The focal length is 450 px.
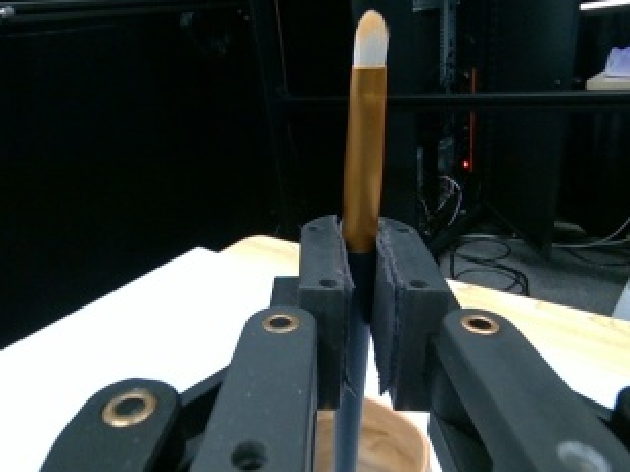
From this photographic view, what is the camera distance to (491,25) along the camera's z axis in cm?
166.5

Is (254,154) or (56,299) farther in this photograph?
(254,154)

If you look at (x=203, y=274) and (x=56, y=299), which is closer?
(x=203, y=274)

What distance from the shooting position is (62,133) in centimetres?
110.1

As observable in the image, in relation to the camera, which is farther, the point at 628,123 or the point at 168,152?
the point at 628,123

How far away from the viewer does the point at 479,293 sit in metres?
0.446

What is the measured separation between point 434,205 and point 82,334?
1.592m

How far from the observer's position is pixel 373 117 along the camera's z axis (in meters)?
0.092

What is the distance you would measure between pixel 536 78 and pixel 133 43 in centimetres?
124.1

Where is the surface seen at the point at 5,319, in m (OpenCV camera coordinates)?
(-0.752, 0.203, 1.071)

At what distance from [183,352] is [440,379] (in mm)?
361

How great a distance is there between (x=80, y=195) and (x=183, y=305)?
84.8 centimetres

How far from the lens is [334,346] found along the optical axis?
8.0cm

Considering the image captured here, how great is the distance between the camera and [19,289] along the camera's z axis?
1084 millimetres

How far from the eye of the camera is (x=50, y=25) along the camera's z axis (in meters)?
1.043

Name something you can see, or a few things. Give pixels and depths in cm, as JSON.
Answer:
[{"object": "brush", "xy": [365, 148], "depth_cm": 9.3}]

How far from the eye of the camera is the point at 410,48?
1.459m

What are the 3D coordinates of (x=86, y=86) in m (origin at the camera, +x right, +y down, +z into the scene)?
(-0.578, -0.379, 1.124)
